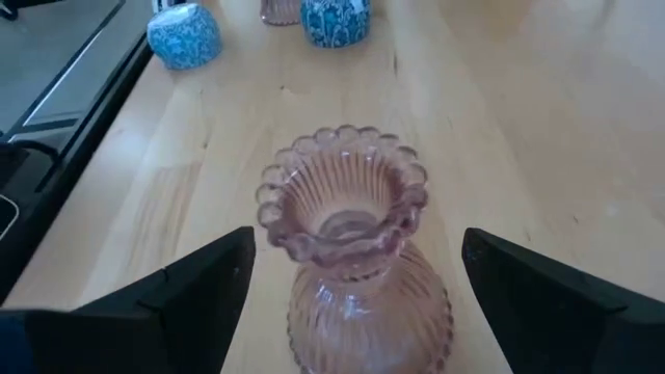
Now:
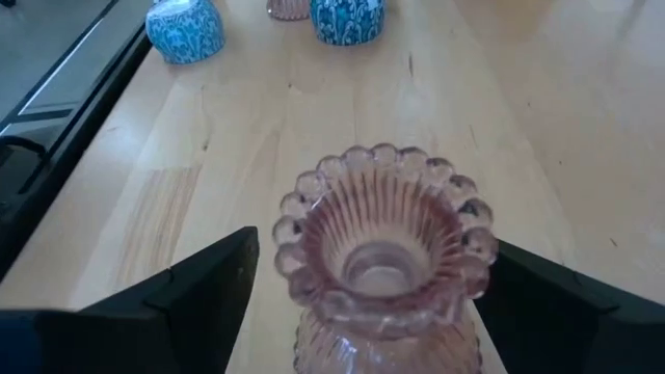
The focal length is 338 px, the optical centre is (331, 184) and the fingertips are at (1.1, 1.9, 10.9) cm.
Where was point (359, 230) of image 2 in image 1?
[332, 200]
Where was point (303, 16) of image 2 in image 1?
[295, 21]
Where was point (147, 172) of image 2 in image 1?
[152, 170]
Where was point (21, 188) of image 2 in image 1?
[37, 187]
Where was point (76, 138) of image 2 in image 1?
[85, 141]
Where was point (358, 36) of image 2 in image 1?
[347, 39]
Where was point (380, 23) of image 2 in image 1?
[367, 26]
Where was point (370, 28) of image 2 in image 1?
[357, 31]
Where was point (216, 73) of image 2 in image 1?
[214, 77]
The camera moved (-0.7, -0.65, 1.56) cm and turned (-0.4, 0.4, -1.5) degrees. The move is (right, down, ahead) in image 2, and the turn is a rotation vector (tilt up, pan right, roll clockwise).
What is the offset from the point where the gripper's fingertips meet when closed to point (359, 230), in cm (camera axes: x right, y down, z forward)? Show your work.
In image 1: (332, 200)
Lens distortion: small
With the camera's turn undone = (332, 200) rotated by (0.4, -0.4, 1.5) degrees = (329, 198)
Shift in y = 198 - 230 = -32 px
Pixels from centre = 198 - 184 = 14 px
Depth = (focal length · move down - pixels from centre · move ahead) / shift = (338 · (-0.65) - 14 · 1.56) / (-32) = (-219.7 - 21.84) / (-32) = -241.54 / (-32) = 7.5 cm
Right of the camera = (x - centre x) · depth / focal length = (359 - 331) · 7.5 / 338 = 0.6 cm
Down from the camera = (y - centre y) · depth / focal length = (230 - 184) · 7.5 / 338 = 1.0 cm
From the fingertips = (right, down, depth) - fingertips = (0.6, 1.0, 7.5) - (1.1, 1.9, 10.9) = (-0.5, -0.9, -3.4) cm
Is that point where the fingertips would close? no
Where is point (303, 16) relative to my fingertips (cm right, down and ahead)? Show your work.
In image 1: (295, 21)
Lens distortion: small
With the camera's turn undone = (295, 21) rotated by (0.4, -0.4, 1.5) degrees = (297, 17)
Shift in x = 297 - 303 = -6 px, too small to triangulate
Depth ≈ 30.7 cm
Right of the camera = (x - centre x) · depth / focal length = (303 - 331) · 30.7 / 338 = -2.5 cm
Down from the camera = (y - centre y) · depth / focal length = (16 - 184) · 30.7 / 338 = -15.3 cm
From the fingertips = (right, down, depth) - fingertips = (-2.5, -15.3, 30.7) - (1.1, 1.9, 10.9) = (-3.6, -17.2, 19.8) cm
Is that point where the fingertips would close? no
